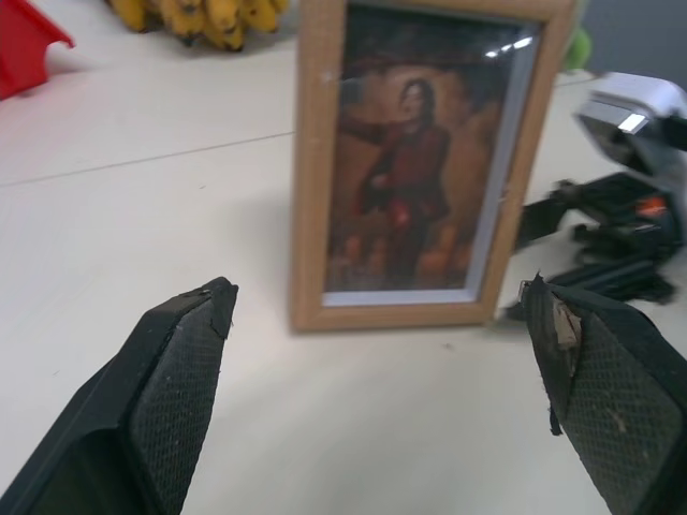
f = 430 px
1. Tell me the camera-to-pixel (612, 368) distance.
6.9 centimetres.
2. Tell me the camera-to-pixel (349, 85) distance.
17.3 centimetres.
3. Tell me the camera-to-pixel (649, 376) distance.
6.1 centimetres.
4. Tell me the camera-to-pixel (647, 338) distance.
6.8 centimetres.
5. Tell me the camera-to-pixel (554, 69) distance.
18.3 centimetres.
